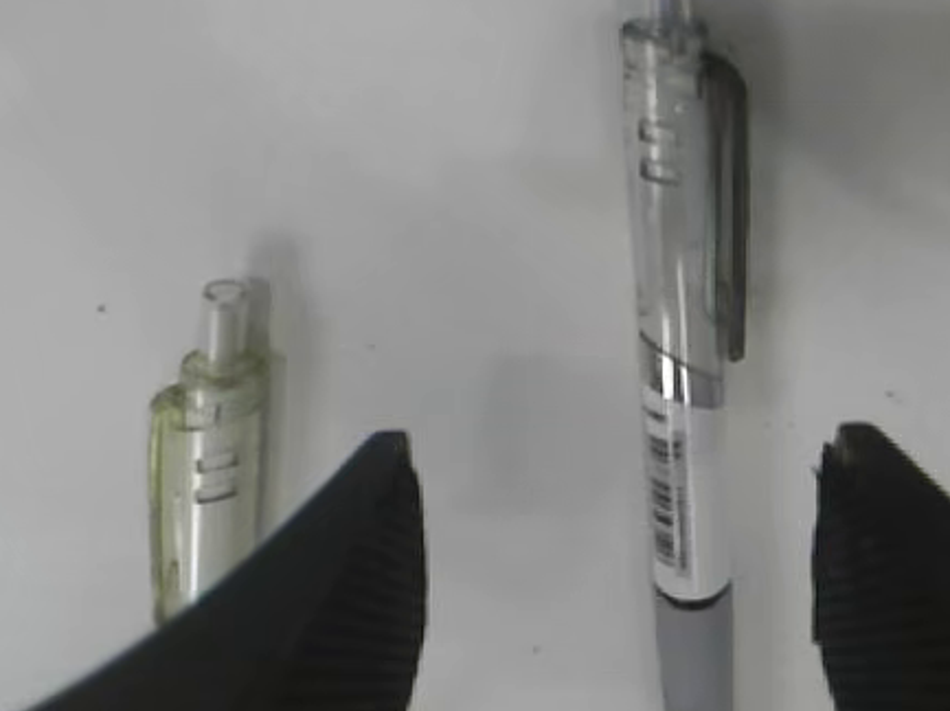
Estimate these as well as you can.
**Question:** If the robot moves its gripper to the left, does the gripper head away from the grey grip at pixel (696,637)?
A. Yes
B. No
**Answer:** A

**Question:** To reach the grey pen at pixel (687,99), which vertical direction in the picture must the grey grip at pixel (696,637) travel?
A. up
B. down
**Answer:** A

